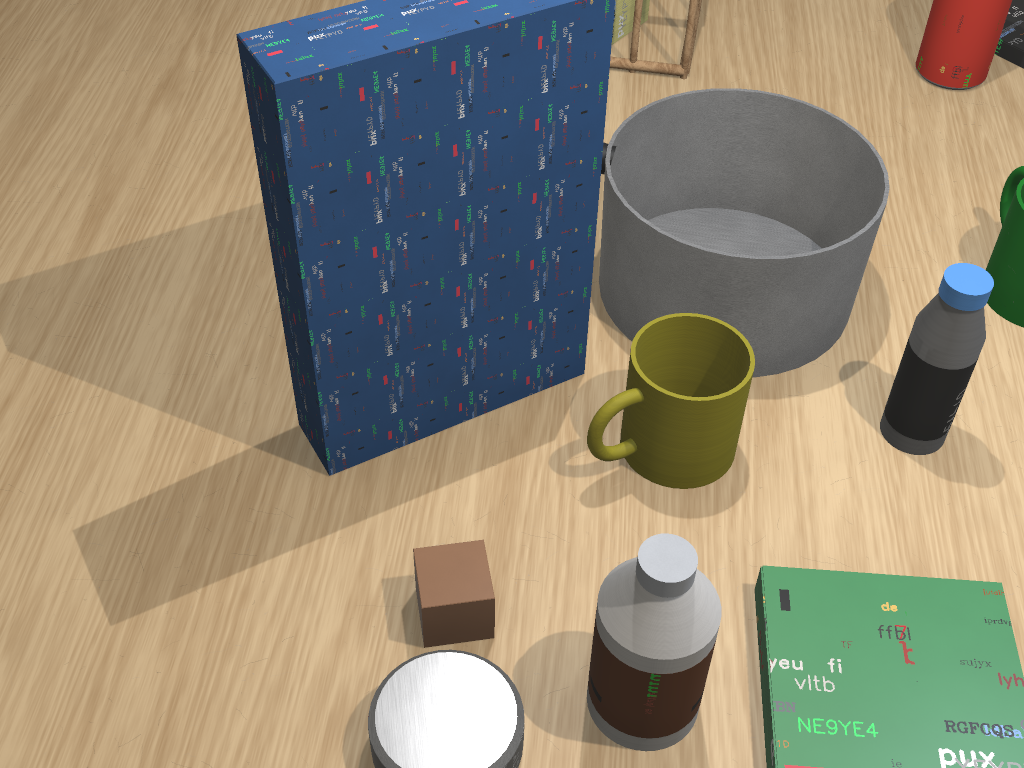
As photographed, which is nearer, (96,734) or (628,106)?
(96,734)

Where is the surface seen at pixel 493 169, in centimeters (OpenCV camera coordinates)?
(-1.1, -12.5, 72.9)

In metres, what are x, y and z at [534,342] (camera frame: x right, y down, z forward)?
(0.015, -0.028, 0.853)

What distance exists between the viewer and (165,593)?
2.529 ft

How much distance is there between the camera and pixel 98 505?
81.7 centimetres

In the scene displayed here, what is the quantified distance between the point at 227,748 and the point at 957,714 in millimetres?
406

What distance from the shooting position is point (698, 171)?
3.306ft

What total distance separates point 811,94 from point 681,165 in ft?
0.768

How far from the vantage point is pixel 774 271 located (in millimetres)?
830

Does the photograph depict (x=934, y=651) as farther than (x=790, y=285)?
No

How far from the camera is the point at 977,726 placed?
2.260ft

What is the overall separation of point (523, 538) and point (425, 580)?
0.096 meters

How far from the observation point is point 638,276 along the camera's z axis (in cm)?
88.2

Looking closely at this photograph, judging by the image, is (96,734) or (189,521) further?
(189,521)

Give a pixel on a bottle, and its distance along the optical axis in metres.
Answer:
[652,645], 0.632 metres

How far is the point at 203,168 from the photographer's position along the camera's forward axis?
1068 mm

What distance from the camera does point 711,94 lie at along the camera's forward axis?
958 millimetres

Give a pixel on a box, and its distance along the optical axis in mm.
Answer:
(428, 206), 722 mm

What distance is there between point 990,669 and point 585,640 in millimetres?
232
